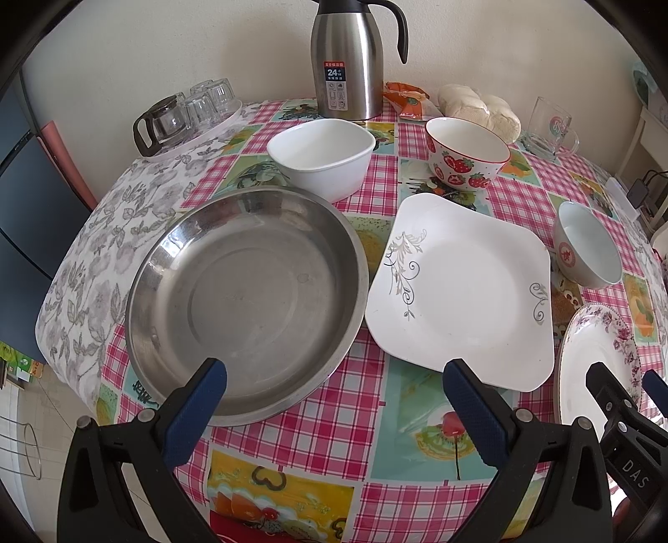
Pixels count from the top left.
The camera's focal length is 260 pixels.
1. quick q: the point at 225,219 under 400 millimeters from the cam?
yep
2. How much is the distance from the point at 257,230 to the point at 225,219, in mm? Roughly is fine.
42 millimeters
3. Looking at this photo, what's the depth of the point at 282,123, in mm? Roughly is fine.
405 millimeters
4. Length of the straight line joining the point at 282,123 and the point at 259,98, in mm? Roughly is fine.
211 millimeters
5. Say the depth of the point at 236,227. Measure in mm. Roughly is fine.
267 millimeters
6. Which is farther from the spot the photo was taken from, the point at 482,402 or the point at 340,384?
the point at 340,384
